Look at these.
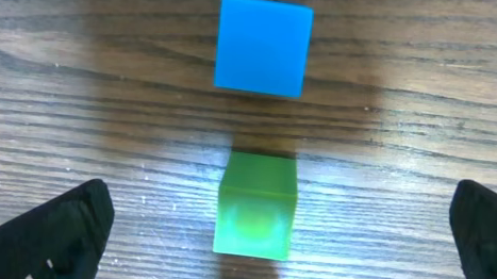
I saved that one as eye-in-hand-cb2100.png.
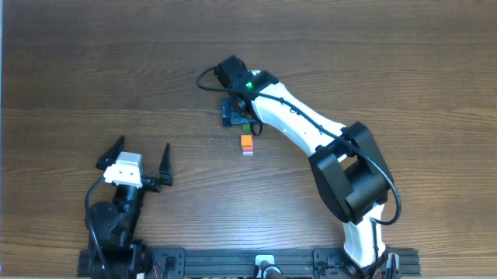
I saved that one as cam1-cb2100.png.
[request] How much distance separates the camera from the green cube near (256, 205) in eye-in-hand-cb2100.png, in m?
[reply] 0.114 metres
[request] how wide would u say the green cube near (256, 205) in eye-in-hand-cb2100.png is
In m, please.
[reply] 0.025 metres
